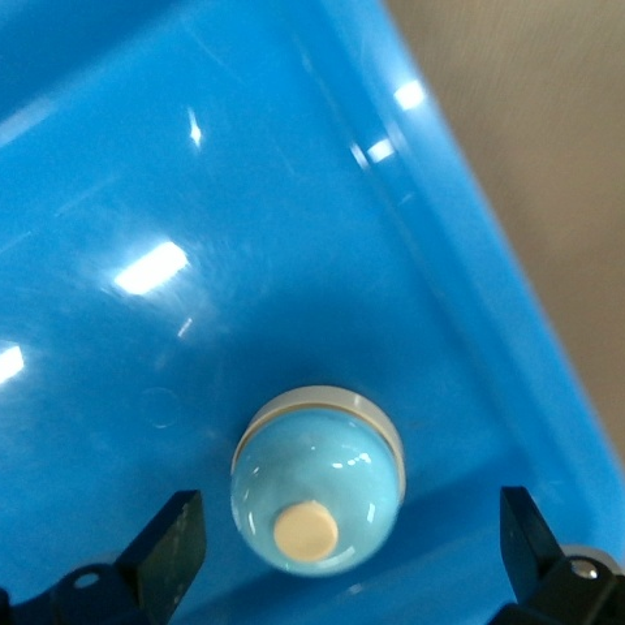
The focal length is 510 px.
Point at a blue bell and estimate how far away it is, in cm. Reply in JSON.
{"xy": [317, 479], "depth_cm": 15.9}
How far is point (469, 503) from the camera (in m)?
0.202
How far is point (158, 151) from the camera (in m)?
0.172
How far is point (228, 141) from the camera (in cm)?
17.1
